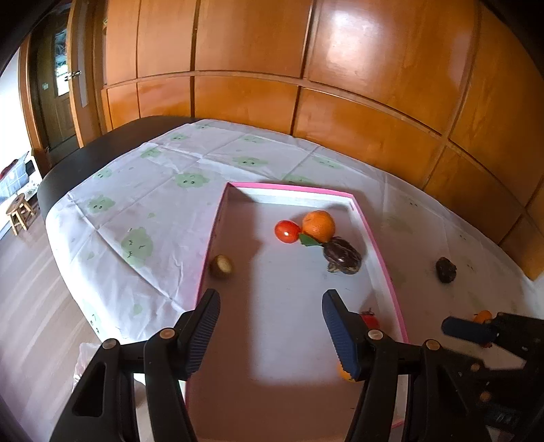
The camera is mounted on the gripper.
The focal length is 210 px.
### The surface at (311, 351) is how far from the surface at (220, 248)? No need to be exact.
15 cm.

### The surface at (144, 267) is how far from the surface at (401, 320)? No need to be exact.
27 cm.

### The surface at (158, 264) is how far from the surface at (428, 205)? No need to be exact.
54 cm.

